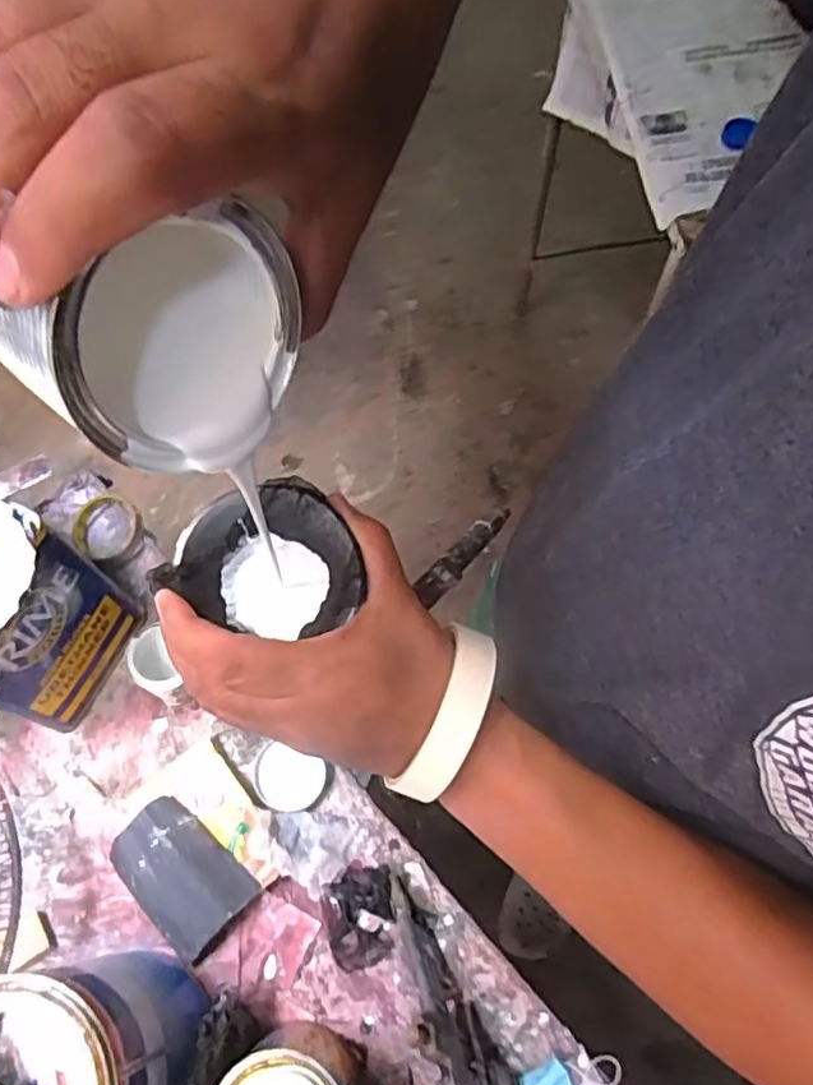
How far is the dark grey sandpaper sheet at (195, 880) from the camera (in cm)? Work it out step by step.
Endpoints: (126, 826), (229, 930)
Real size ≈ 14.3 cm
Size in the image = √((229 − 126)² + (930 − 826)²) = 146 px
Focal length ≈ 720 px
Depth = focal length × real size ÷ size in the image = 720 × 14.3 ÷ 146 = 70.5 cm
